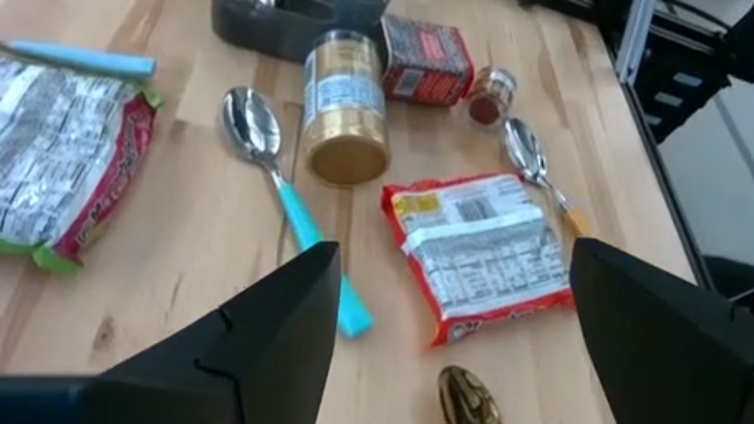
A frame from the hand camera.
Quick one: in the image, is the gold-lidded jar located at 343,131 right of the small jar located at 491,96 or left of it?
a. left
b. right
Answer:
a
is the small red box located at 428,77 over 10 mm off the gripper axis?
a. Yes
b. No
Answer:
a
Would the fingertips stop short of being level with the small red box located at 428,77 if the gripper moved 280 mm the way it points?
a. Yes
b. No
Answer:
a
